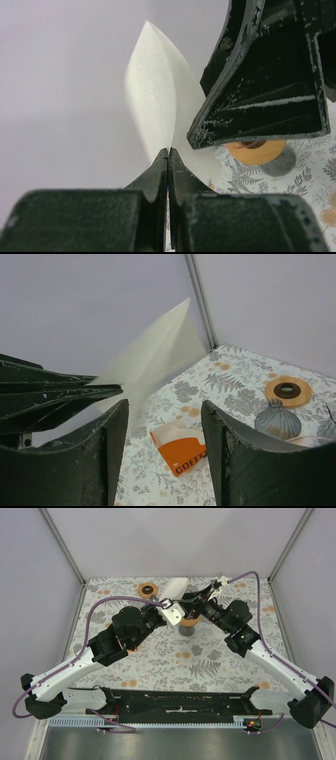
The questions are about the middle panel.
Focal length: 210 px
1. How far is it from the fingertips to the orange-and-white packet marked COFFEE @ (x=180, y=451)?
Around 36.6 cm.
